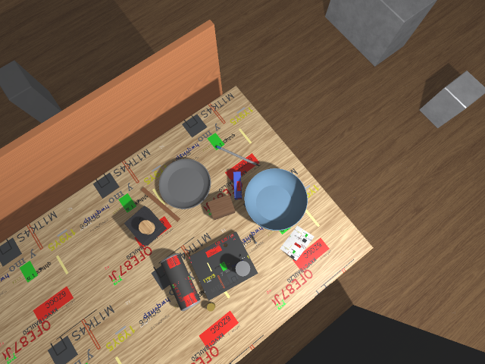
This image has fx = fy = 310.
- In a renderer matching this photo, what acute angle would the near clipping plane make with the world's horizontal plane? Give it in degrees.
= 15
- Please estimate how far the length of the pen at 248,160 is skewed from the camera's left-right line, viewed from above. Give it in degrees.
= 26
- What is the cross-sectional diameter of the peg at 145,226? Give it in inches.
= 1.3
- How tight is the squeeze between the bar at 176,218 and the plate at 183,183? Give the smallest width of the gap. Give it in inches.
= 0.6
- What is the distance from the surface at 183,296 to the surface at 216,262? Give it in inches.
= 4.5
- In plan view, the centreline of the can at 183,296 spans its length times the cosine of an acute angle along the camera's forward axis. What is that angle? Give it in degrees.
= 27
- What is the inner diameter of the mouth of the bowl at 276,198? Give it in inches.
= 6.4
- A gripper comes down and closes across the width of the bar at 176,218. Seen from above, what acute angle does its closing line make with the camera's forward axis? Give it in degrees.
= 40
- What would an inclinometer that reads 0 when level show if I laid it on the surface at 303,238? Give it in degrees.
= 27
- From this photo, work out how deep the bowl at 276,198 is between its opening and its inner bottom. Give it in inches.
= 2.2
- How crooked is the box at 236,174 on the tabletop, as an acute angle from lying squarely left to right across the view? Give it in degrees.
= 87
